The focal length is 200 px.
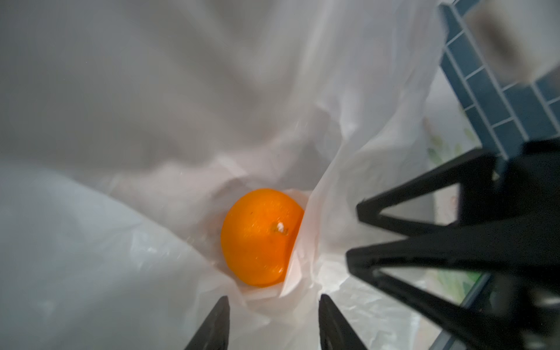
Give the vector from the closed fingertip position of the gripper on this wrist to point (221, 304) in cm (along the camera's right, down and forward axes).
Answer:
(-2.2, -0.4, -0.7)

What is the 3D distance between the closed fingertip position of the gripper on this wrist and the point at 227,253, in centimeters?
6.9

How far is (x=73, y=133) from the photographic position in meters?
0.156

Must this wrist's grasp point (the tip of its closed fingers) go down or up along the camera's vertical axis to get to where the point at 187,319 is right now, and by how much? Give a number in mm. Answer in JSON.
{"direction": "down", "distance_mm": 41}

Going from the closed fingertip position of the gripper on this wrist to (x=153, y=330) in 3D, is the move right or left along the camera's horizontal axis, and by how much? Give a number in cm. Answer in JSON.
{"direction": "left", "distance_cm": 8.5}

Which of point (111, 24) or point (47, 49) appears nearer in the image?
point (47, 49)

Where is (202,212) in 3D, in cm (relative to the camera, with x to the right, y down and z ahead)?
(-6.2, 1.8, 17.5)

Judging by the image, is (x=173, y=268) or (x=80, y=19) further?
(x=80, y=19)

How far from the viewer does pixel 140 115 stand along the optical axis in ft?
0.583

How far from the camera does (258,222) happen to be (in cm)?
15.0

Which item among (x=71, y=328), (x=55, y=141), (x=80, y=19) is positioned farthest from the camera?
(x=80, y=19)

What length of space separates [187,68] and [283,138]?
0.124 metres

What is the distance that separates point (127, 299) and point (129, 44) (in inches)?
8.48

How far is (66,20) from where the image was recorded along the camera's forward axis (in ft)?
0.578

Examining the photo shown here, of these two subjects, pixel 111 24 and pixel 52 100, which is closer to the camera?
pixel 52 100

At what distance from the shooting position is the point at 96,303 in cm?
13.4

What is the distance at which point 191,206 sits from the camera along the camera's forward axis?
0.567 feet

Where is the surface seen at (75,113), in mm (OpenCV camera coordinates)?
(-160, -60, 160)

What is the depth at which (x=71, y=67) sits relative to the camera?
16.8 centimetres

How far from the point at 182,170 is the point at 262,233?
0.304 ft

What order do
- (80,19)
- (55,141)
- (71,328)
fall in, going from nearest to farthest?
(71,328) → (55,141) → (80,19)

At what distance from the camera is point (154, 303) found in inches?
5.74

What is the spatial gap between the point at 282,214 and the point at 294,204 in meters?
0.015

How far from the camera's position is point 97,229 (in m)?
0.146

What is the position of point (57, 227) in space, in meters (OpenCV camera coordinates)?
(-0.151, 0.024, 0.138)

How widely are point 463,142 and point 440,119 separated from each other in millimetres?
72

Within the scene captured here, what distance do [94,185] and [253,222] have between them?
12.7cm
